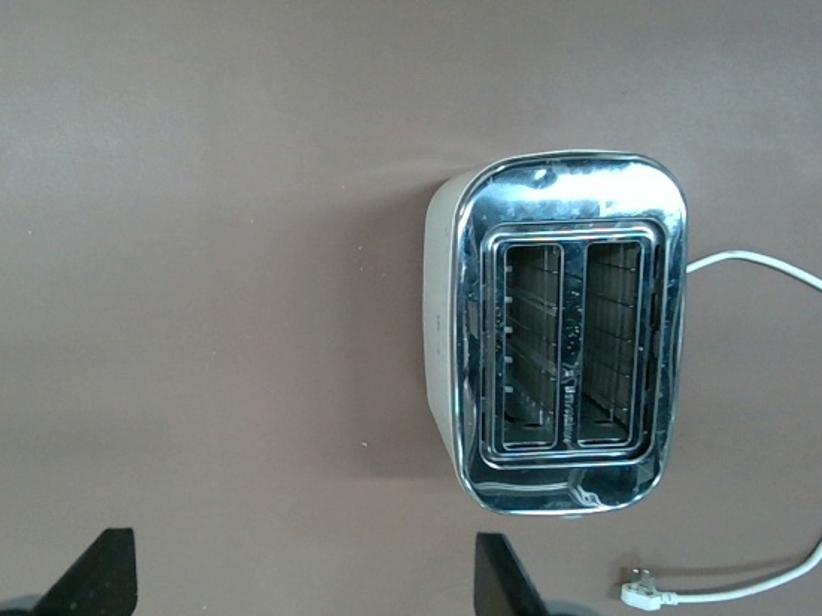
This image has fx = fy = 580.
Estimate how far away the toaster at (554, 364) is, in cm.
39.7
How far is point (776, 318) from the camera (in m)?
0.564
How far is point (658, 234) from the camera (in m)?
0.368
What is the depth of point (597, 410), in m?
0.444
